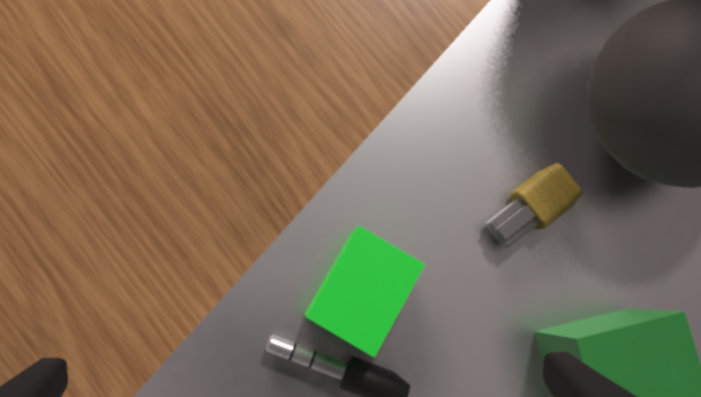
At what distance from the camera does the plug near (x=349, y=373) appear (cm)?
24.1
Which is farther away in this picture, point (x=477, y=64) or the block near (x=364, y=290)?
point (x=477, y=64)
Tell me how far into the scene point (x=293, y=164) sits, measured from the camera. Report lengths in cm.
26.3
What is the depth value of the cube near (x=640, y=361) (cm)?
22.5
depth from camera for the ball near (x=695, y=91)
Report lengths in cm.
21.3
